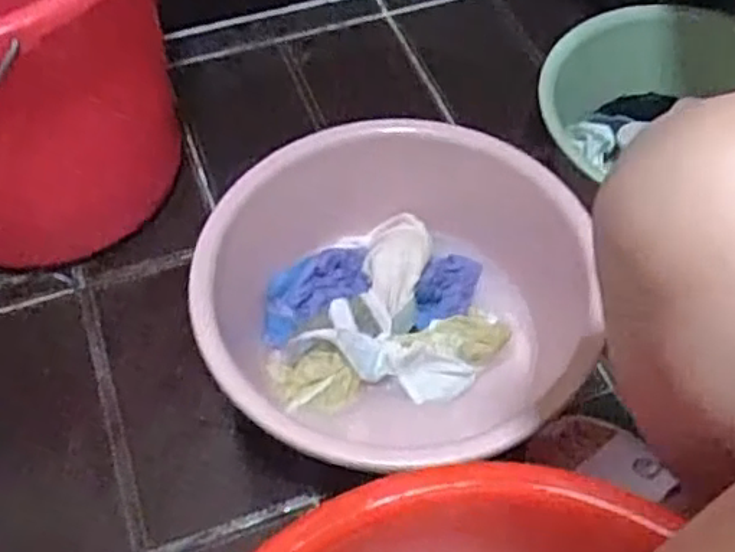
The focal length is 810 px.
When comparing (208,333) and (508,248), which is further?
(508,248)

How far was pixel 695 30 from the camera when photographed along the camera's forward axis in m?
0.900

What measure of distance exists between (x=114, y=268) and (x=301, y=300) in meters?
0.222

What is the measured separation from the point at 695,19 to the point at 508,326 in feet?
1.401

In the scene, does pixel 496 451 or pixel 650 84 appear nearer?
pixel 496 451

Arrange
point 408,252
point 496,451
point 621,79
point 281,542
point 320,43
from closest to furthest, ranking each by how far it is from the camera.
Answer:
point 281,542
point 496,451
point 408,252
point 621,79
point 320,43

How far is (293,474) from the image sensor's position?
74.9cm

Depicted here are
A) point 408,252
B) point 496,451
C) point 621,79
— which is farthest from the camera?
point 621,79

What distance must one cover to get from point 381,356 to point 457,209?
180mm

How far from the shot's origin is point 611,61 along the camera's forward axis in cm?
90.3

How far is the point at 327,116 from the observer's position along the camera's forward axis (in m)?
1.117

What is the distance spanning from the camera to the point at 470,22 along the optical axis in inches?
44.96

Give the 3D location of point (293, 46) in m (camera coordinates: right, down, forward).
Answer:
(-0.097, -0.299, 1.063)

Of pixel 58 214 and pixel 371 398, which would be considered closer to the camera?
pixel 371 398

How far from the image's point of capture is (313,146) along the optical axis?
2.479 ft

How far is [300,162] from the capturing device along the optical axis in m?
0.760

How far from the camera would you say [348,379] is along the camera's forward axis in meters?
0.742

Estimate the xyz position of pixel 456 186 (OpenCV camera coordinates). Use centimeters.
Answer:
(8.9, -8.9, 80.3)

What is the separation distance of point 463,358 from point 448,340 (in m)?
0.021

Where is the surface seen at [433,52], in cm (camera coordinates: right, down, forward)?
(9.5, -32.1, 116.0)

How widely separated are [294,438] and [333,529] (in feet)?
0.640

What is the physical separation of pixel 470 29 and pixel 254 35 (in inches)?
12.09

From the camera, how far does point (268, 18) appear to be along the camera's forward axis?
1.075 meters
